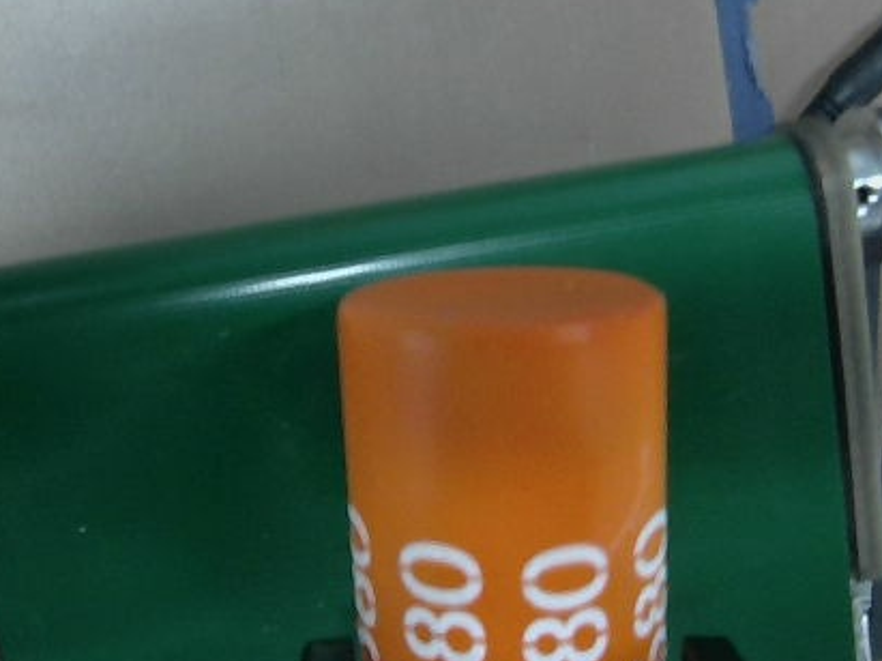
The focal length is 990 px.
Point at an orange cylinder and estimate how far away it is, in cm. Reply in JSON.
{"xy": [501, 387], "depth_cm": 11.6}
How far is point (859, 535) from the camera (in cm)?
17.5
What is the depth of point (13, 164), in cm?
22.6
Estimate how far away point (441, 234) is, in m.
0.164
